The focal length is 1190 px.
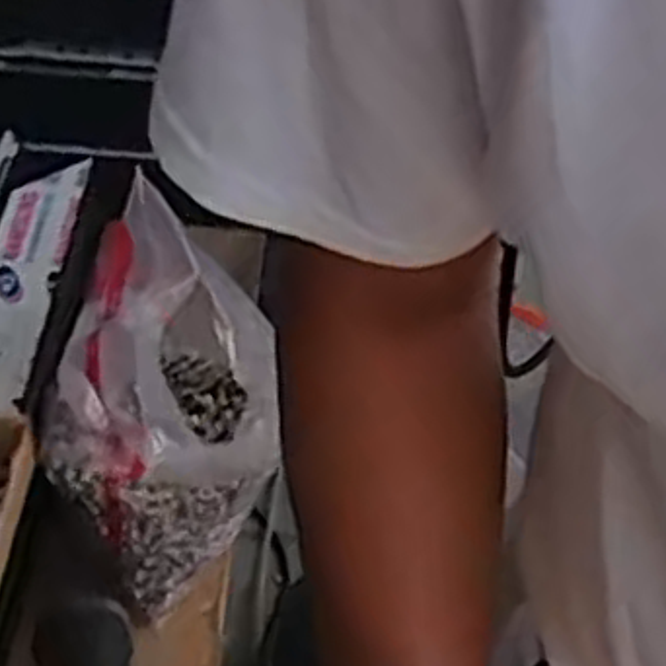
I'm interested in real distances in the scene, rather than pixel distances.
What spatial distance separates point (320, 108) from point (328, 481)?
0.131 meters

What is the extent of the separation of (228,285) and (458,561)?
0.964 feet

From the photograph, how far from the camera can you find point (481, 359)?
1.349ft

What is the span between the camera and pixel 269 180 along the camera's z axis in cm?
34.4

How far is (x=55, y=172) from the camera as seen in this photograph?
29.42 inches

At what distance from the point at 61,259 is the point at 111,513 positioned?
0.161 meters

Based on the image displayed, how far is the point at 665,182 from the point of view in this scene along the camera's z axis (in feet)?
0.740

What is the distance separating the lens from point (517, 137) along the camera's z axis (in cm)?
24.7

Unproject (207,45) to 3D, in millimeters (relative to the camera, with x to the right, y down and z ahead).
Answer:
(-33, -73, 323)

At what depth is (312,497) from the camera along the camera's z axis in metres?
0.395

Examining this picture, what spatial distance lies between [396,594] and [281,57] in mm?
178

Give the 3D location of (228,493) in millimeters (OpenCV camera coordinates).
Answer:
(-58, 89, 650)

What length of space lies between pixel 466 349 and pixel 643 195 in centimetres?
17.8

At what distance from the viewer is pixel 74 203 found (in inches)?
29.03

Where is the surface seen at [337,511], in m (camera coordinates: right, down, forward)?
(0.002, 0.060, 0.394)

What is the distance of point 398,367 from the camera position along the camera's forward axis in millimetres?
389

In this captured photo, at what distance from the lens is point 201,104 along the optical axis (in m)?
0.336
